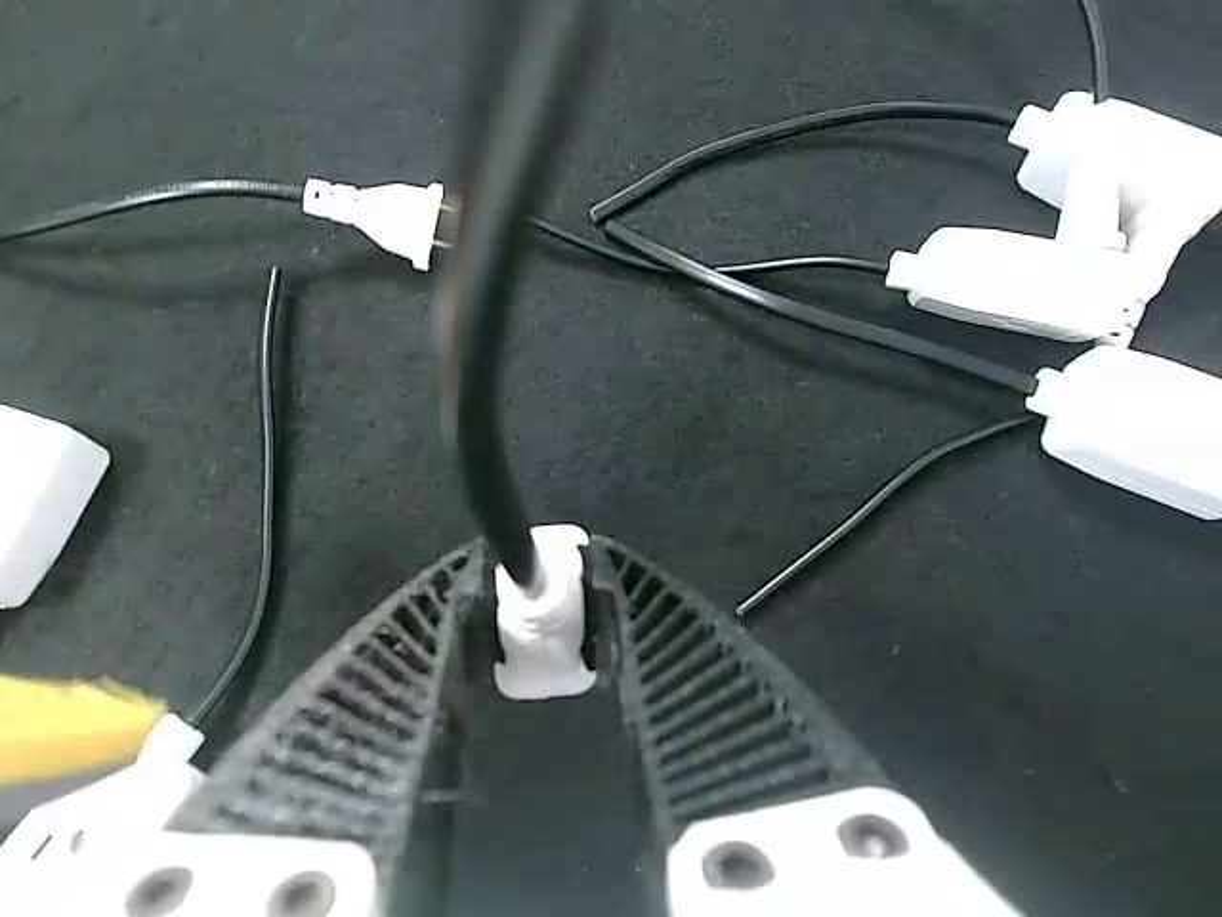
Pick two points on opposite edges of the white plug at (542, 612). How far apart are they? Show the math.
Actual size ≈ 2.7 cm
Edges: (537, 525), (547, 699)
Apparent size = sqrt((547 - 537)^2 + (699 - 525)^2) = 174 px
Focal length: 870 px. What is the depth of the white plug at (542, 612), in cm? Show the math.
Depth = focal length * actual size / apparent size = 870 * 2.7 / 174 = 13.5 cm
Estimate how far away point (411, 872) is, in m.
0.080
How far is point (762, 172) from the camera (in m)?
0.263
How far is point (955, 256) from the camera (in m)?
0.225
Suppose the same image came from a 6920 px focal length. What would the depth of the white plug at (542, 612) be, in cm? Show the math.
Depth = focal length * actual size / apparent size = 6920 * 2.7 / 174 = 107.4 cm
